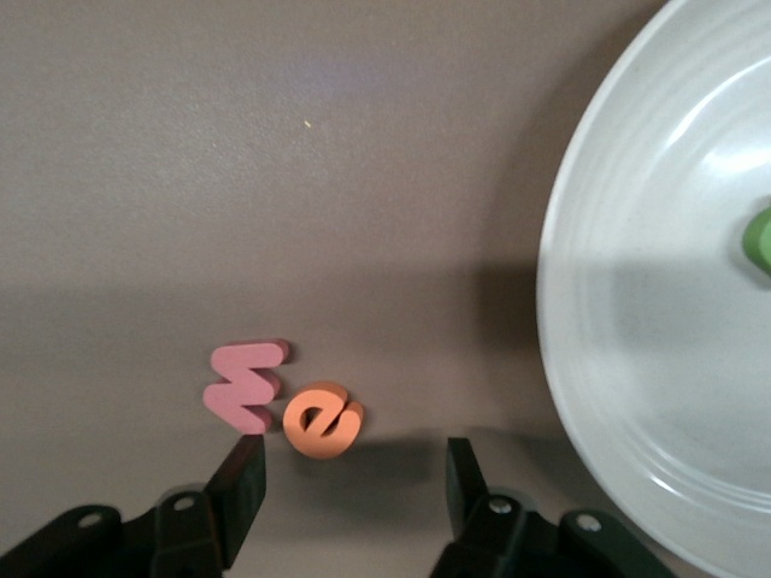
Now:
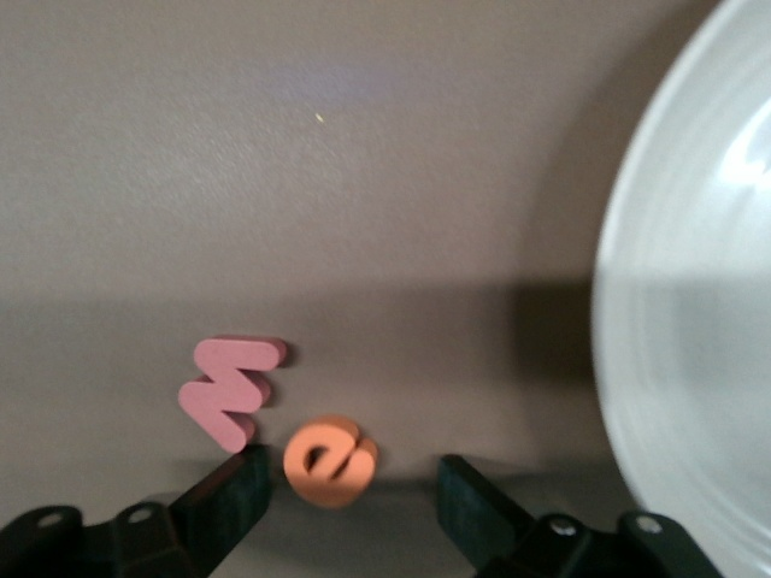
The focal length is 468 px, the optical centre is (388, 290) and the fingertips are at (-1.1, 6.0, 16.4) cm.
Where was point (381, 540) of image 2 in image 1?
[366, 484]
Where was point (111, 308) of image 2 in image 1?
[129, 292]
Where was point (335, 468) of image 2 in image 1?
[327, 426]
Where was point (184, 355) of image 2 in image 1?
[200, 353]
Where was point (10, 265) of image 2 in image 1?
[38, 255]
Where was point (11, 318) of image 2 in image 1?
[39, 303]
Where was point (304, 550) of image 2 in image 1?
[301, 495]
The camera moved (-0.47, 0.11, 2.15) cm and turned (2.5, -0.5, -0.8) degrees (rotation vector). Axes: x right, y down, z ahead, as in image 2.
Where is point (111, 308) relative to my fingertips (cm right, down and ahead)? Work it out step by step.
In image 1: (129, 292)
Lens distortion: small
Corrected for the turn = (129, 292) rotated by (-2.5, 0.5, 0.8) degrees = (134, 309)
Shift in x = 134 − 111 = 23 px
Pixels from centre = 134 − 388 = -254 px
Depth = (focal length × move right − pixels from centre × move ahead) ÷ shift = (468 × (-0.47) − (-254) × 2.15) ÷ 23 = (-219.96 − (-546.1)) ÷ 23 = 326.14 ÷ 23 = 14.2 cm
Right of the camera = (x − centre x) × depth ÷ focal length = (111 − 388) × 14.2 ÷ 468 = -8.4 cm
Down from the camera = (y − centre y) × depth ÷ focal length = (308 − 290) × 14.2 ÷ 468 = 0.5 cm
From the fingertips = (right, down, depth) − fingertips = (-8.4, 0.5, 14.2) − (-1.1, 6.0, 16.4) = (-7.3, -5.5, -2.2) cm
Between the fingers? no
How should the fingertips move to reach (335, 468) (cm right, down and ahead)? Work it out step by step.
In image 1: (327, 426)
Lens distortion: small
Corrected for the turn = (327, 426) rotated by (-2.5, 0.5, 0.8) degrees = (328, 447)
Shift in y = 447 − 468 = -21 px
Pixels from centre = 447 − 290 = 157 px
Depth = (focal length × move down − pixels from centre × move ahead) ÷ shift = (468 × 0.11 − 157 × 2.15) ÷ (-21) = (51.48 − 337.55) ÷ (-21) = -286.07 ÷ (-21) = 13.6 cm
Right of the camera = (x − centre x) × depth ÷ focal length = (335 − 388) × 13.6 ÷ 468 = -1.5 cm
Down from the camera = (y − centre y) × depth ÷ focal length = (468 − 290) × 13.6 ÷ 468 = 5.2 cm
From the fingertips = (right, down, depth) − fingertips = (-1.5, 5.2, 13.6) − (-1.1, 6.0, 16.4) = (-0.4, -0.8, -2.8) cm
Between the fingers? maybe
